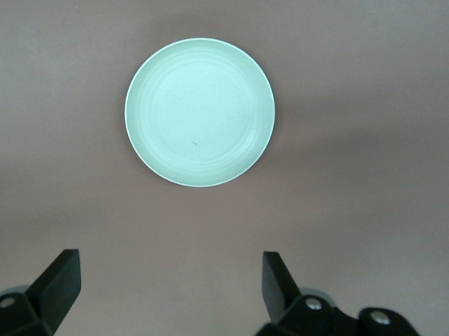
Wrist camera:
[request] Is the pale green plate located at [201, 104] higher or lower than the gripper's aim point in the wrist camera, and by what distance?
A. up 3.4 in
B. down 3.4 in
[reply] A
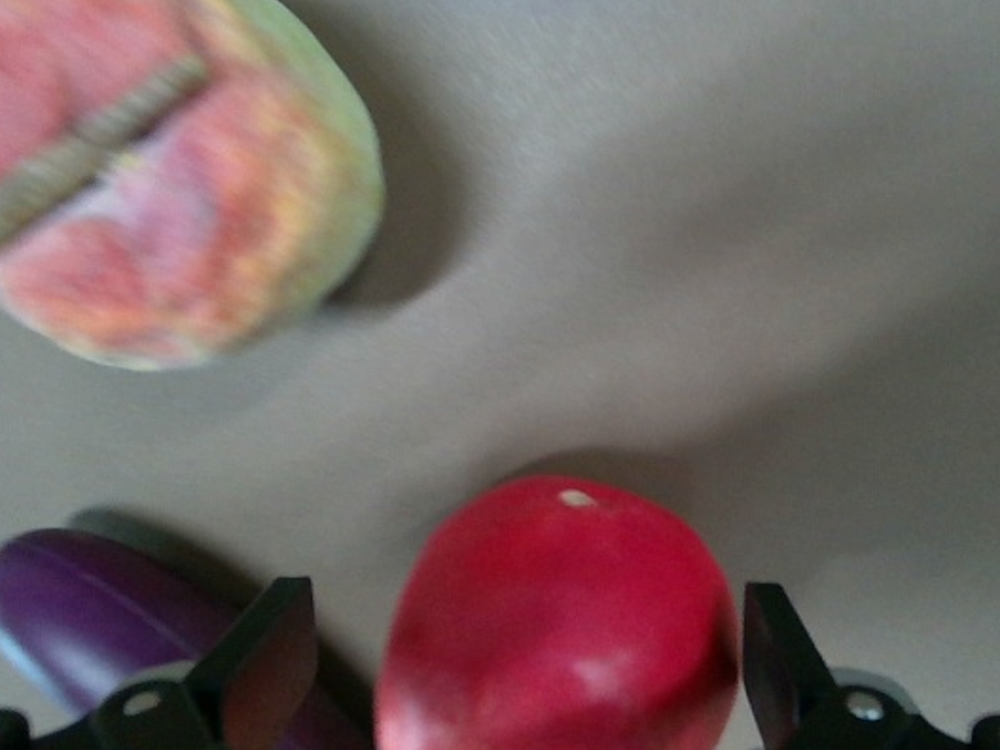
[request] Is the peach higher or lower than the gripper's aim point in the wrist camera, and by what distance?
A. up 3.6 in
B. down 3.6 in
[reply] A
